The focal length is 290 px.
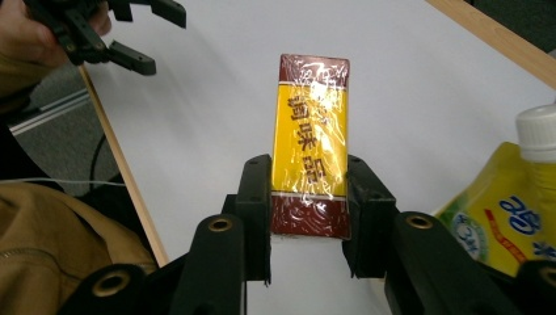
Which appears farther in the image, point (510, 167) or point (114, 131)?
point (114, 131)

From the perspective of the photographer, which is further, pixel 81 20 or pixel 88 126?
pixel 88 126

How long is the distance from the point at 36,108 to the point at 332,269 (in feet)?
5.16

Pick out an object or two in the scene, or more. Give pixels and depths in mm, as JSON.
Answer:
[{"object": "white cap", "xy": [538, 134], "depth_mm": 124}]

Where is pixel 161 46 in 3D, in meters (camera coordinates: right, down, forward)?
(-0.182, -0.174, 0.446)

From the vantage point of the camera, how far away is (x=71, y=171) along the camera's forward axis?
113.6 centimetres

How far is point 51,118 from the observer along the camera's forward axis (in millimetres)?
1257

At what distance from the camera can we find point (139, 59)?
260 millimetres

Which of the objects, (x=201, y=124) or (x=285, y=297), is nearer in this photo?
(x=285, y=297)

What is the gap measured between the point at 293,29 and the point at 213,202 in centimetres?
29.6

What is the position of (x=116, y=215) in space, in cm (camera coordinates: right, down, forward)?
(-23.1, 8.4, 40.6)

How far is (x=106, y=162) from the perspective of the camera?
1138 millimetres

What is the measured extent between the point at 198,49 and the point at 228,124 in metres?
0.15

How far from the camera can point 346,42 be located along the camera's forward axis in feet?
1.40

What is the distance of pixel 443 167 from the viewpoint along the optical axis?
328mm

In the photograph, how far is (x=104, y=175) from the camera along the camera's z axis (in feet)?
3.65

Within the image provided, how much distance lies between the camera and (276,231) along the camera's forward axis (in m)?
0.09

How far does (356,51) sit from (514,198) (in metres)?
0.31
